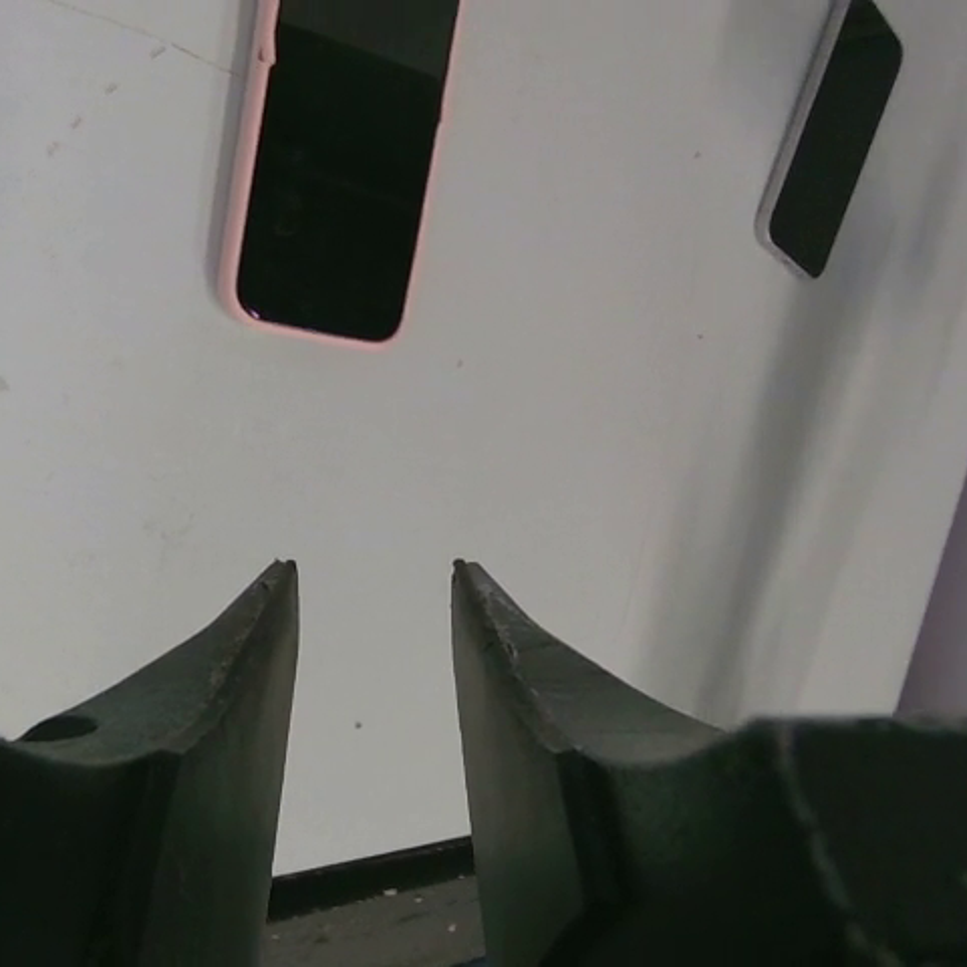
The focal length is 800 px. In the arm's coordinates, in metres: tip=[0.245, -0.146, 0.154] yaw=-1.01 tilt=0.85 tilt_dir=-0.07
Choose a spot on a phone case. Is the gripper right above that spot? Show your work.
Phone case: pixel (262, 59)
Where the gripper would land: (130, 449)
Error right in the picture: about 0.047 m
Error up in the picture: about 0.124 m
Picture right, in the arm's axes = (cos(yaw), sin(yaw)) = (cos(-1.01), sin(-1.01)) = (0.532, -0.847)
Picture up, in the arm's axes = (-sin(yaw), cos(yaw)) = (0.847, 0.532)
Move = error right * picture right + error up * picture up = 0.047 * (0.532, -0.847) + 0.124 * (0.847, 0.532) = (0.130, 0.026) m
New position = tip + move = (0.245, -0.146) + (0.130, 0.026) = (0.375, -0.120) m
Distance to move = sqrt(0.130^2 + 0.026^2) = 0.133 m
Lined up (within 0.02 m)? 0.133 >= 0.02, so no
